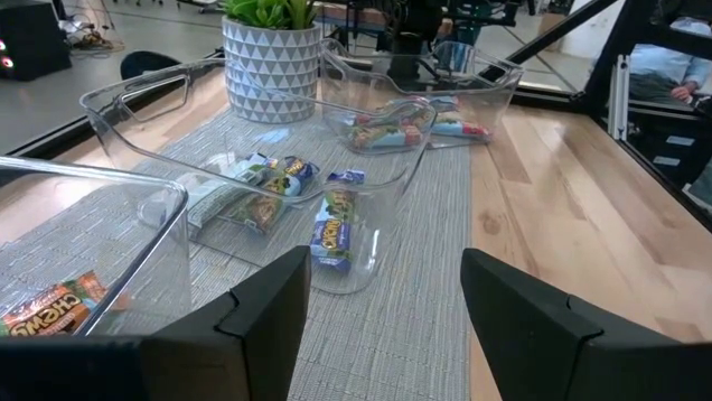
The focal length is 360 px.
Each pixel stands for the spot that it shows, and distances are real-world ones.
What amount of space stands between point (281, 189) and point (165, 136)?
0.219m

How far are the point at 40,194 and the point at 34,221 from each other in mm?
44

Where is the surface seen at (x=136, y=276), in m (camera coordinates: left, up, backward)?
(0.092, -0.032, -0.152)

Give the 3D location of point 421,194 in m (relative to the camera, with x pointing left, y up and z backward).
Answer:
(-0.073, 0.007, -0.405)

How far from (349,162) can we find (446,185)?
4.69 inches

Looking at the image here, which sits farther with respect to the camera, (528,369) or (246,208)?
(246,208)

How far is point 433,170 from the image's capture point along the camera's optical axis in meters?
0.451

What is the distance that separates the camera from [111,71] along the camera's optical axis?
9.020ft

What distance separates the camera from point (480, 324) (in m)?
0.094

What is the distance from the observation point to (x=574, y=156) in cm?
52.7

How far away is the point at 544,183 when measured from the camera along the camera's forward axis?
45.0 centimetres

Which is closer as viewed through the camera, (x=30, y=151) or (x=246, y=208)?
(x=246, y=208)

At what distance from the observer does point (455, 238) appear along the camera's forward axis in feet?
1.138

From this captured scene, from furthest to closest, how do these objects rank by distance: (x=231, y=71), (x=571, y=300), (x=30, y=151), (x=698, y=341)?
1. (x=231, y=71)
2. (x=30, y=151)
3. (x=698, y=341)
4. (x=571, y=300)

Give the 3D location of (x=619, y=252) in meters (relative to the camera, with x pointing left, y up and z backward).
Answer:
(-0.259, -0.051, -0.350)

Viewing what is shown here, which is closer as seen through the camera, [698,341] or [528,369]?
[528,369]

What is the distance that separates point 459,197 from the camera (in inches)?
15.97

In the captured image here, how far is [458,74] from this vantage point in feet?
2.309

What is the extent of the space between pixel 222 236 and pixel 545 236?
1.019 ft

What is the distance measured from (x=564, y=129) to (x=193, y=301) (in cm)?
62.7

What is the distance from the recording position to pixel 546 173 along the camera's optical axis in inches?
18.67

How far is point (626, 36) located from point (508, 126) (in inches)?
11.04

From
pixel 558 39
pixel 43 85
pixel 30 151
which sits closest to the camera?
pixel 30 151
